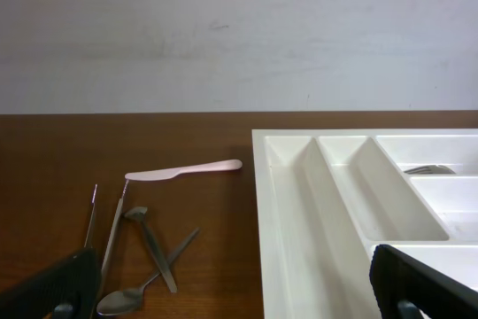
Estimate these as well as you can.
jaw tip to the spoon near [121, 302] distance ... 21.6 cm.
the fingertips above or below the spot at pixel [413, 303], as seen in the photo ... Above.
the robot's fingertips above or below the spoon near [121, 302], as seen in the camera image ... Above.
